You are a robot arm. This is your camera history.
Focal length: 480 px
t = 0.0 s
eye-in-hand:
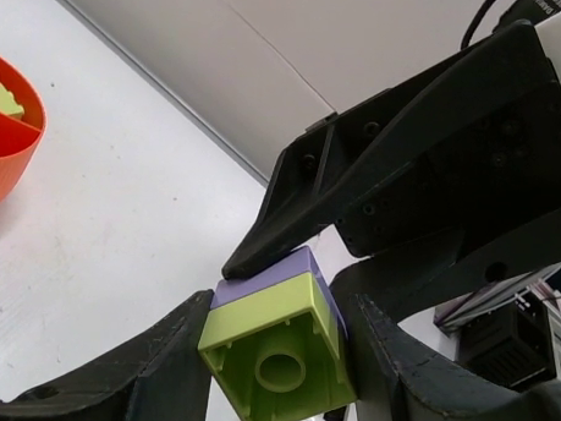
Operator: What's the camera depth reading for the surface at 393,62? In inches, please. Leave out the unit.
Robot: 28.8
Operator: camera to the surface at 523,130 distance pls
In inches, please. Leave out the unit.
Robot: 6.6
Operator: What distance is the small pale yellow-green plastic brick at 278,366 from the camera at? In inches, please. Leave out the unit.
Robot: 5.0
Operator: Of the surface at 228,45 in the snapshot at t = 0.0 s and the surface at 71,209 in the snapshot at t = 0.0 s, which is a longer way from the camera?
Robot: surface at 228,45 in the snapshot at t = 0.0 s
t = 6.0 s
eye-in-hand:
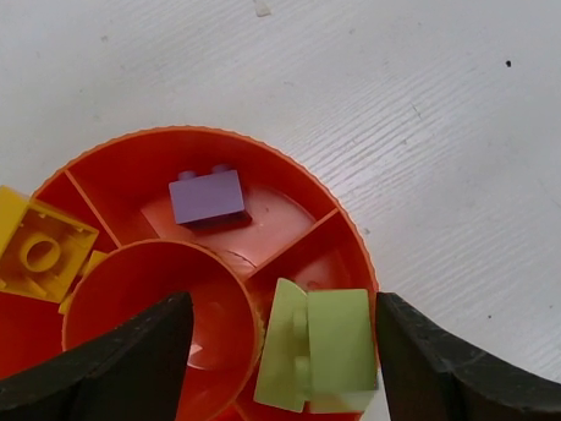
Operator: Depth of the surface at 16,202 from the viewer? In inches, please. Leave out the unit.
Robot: 6.4
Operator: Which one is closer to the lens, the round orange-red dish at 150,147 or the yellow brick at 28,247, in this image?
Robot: yellow brick
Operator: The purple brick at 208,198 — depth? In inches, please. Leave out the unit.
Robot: 8.4
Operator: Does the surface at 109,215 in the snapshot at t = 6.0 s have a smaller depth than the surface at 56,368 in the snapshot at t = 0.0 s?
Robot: Yes.
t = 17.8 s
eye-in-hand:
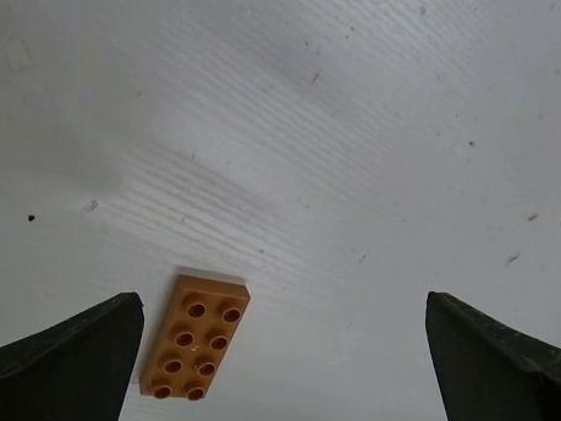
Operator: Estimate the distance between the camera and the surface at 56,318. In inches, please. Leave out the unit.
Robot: 7.7
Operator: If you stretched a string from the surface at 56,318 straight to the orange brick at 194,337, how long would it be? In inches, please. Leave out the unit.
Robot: 2.2
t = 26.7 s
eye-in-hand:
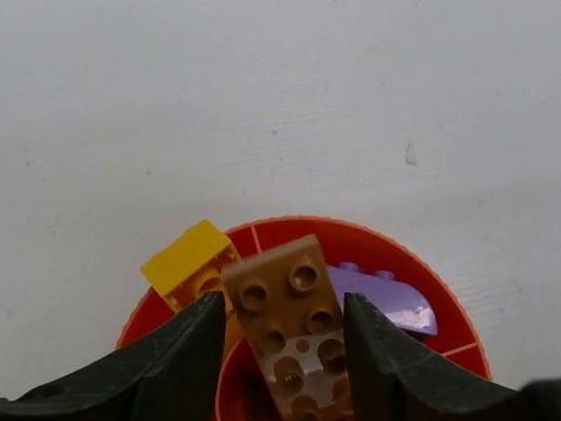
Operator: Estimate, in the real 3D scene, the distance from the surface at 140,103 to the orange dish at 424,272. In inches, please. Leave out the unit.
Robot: 9.0
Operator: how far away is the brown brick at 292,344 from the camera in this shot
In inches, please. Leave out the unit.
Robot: 5.6
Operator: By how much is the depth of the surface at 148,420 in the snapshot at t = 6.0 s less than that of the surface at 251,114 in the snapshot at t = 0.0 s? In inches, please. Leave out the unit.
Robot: 28.4
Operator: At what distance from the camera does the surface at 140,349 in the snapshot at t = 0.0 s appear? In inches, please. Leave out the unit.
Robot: 3.8
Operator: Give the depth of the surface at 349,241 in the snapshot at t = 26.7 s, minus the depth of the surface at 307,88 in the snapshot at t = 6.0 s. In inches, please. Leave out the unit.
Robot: -3.0
